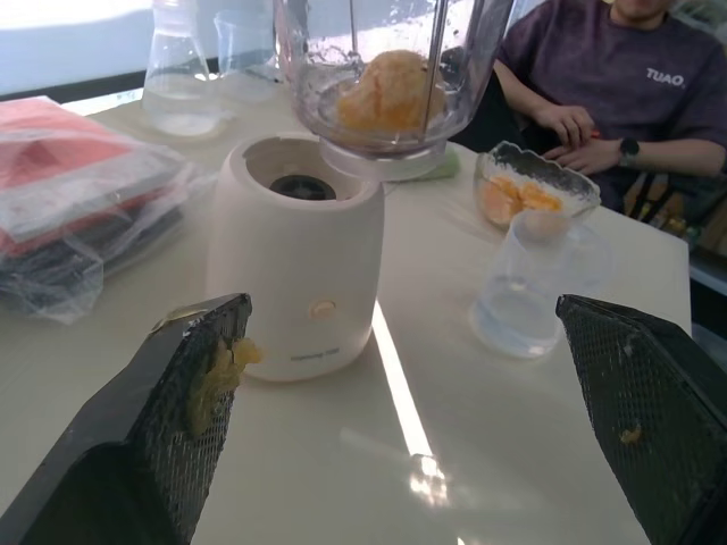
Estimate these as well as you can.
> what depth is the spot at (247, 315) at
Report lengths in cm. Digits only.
9.8
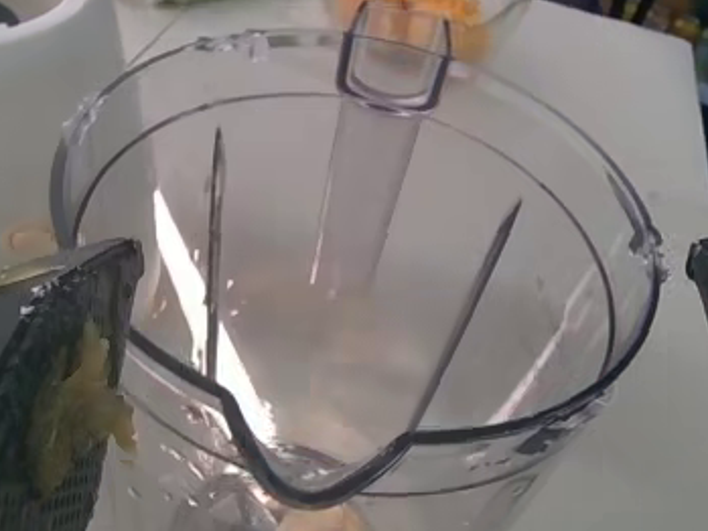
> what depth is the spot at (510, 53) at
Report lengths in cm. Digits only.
60.8
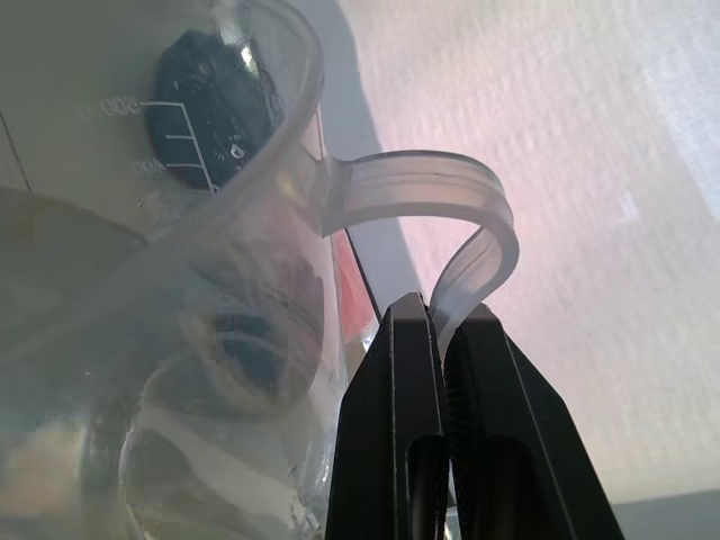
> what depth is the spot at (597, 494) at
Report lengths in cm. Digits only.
5.7
